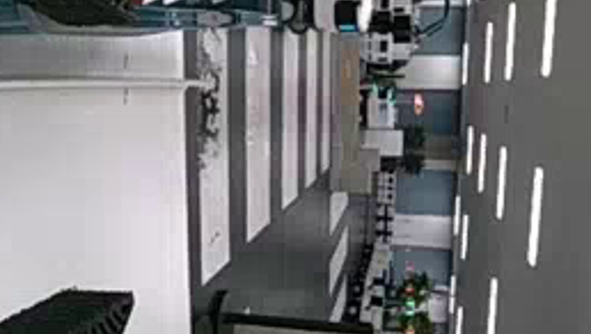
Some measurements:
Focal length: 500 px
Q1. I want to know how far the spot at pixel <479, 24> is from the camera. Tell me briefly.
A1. Somewhere near 11.02 m.

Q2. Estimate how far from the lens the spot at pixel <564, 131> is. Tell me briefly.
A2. I'd estimate 5.16 m.

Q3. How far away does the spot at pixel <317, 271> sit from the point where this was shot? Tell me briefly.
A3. Around 6.09 m.

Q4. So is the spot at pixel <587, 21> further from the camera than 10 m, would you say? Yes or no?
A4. no

